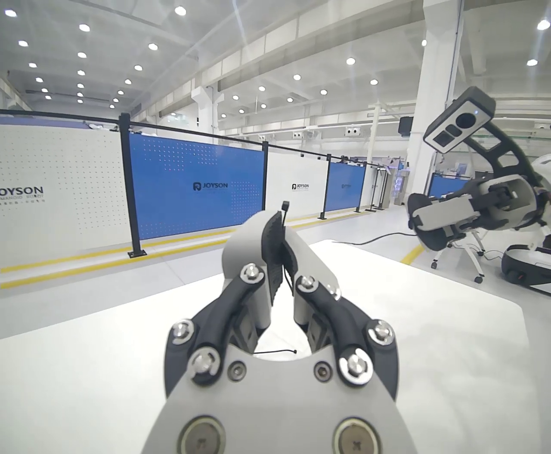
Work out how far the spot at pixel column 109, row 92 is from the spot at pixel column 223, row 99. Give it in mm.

It comes to 3519 mm.

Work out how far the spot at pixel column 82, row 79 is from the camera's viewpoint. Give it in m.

Around 5.113 m.

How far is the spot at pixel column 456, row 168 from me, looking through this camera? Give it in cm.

468.1 cm from the camera.

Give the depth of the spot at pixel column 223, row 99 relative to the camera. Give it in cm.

Roughly 641.0 cm from the viewpoint.

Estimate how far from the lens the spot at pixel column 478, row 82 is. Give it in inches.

Estimated at 176.4 in.

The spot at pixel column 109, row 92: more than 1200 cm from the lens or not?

No

